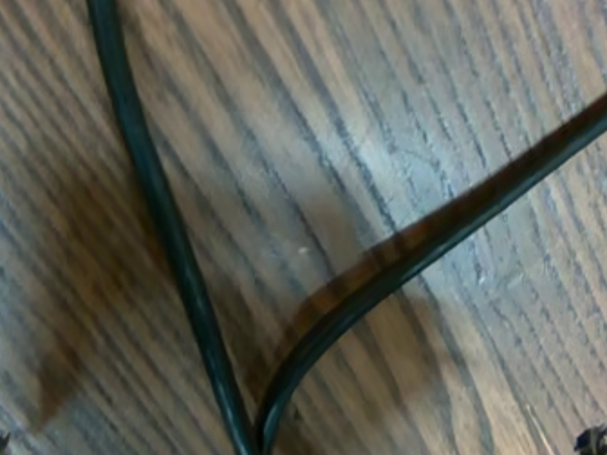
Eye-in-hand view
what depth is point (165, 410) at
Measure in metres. 0.111 m.
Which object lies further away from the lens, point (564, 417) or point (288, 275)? Point (564, 417).
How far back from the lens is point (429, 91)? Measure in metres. 0.111 m.
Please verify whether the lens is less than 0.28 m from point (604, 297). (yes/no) Yes.
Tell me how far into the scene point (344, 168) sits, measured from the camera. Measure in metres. 0.110 m.
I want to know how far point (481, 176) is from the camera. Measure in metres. 0.116 m.
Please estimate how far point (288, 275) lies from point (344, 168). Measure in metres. 0.023 m.
